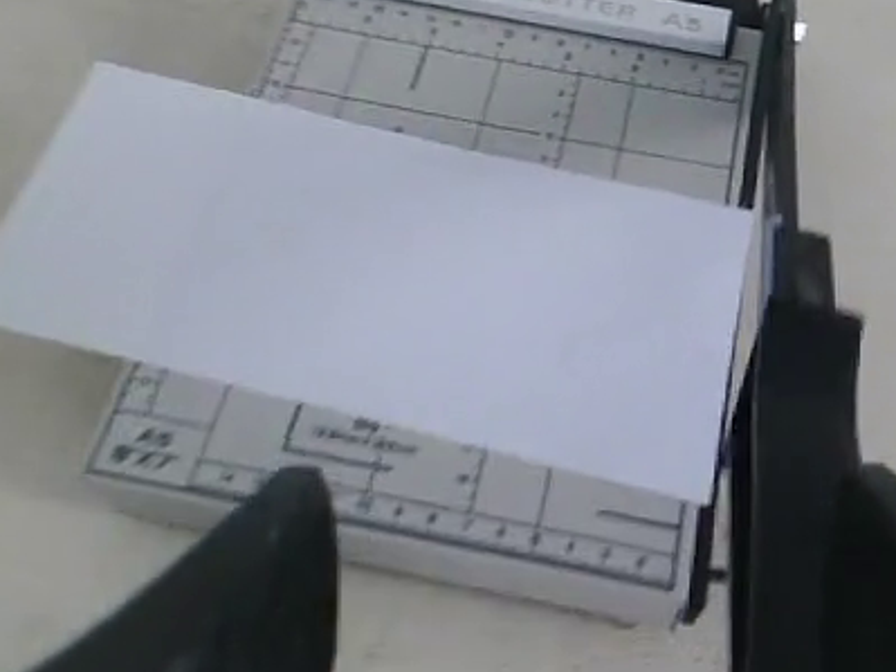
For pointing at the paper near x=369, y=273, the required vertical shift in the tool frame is down.
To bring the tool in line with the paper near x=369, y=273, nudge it left.
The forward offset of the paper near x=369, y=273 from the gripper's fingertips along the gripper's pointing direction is 9.2 in.
